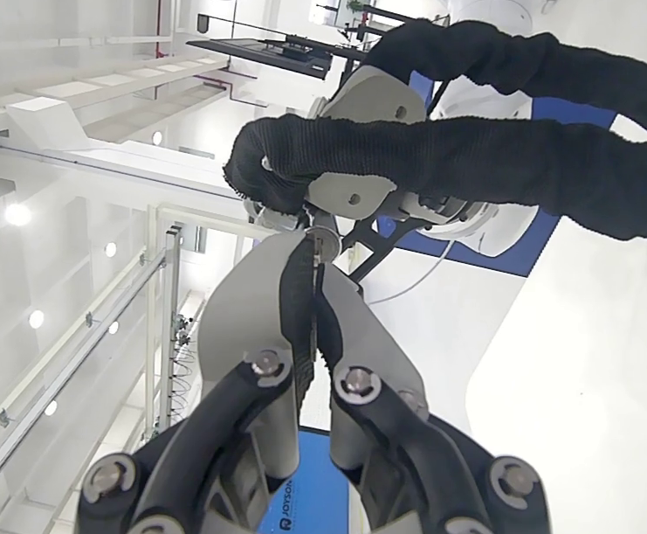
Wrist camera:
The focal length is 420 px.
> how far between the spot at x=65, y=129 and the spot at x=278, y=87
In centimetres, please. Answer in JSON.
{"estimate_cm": 355.3}
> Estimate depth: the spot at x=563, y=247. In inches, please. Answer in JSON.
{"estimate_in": 24.2}
